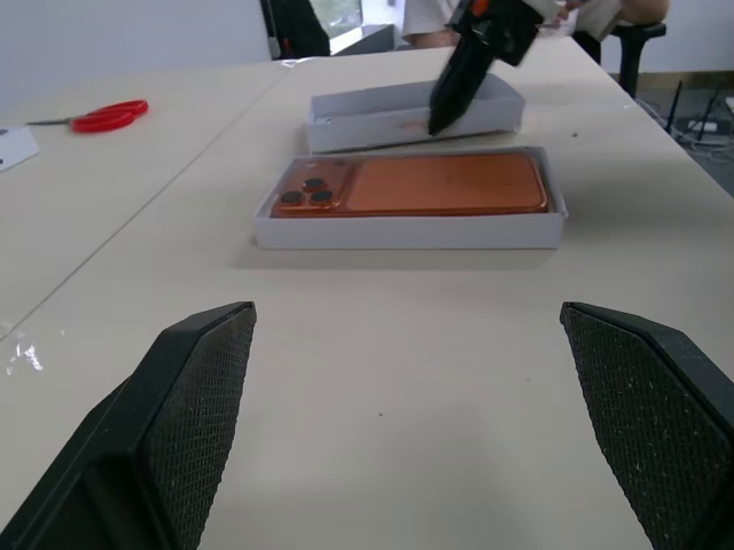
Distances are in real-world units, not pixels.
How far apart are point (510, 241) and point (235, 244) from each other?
0.565 feet

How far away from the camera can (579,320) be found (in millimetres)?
95

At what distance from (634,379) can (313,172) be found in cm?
26.5

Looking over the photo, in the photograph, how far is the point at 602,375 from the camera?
86mm

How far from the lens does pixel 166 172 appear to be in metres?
0.41

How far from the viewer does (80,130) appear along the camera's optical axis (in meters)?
0.53

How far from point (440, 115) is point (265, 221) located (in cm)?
15.9

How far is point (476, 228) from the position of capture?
0.816 feet

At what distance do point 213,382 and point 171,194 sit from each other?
329 mm

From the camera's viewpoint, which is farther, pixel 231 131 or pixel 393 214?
pixel 231 131

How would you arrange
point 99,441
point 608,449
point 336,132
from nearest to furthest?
point 99,441, point 608,449, point 336,132

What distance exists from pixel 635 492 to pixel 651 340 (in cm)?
2.6

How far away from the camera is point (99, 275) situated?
28.4cm

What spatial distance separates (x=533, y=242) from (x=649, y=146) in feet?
0.57

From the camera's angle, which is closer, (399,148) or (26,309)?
(26,309)

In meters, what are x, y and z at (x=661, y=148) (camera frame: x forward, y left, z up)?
(0.339, -0.222, 0.097)

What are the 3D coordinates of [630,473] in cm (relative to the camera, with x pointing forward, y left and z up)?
(7.7, -4.5, -3.4)

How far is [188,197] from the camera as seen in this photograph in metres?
0.36

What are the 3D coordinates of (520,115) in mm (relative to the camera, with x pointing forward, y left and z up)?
(374, -127, 135)

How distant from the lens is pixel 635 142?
13.90 inches

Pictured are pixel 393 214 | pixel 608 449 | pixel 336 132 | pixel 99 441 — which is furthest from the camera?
pixel 336 132

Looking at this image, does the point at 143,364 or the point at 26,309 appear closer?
the point at 143,364

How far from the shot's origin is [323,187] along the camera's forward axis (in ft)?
0.96
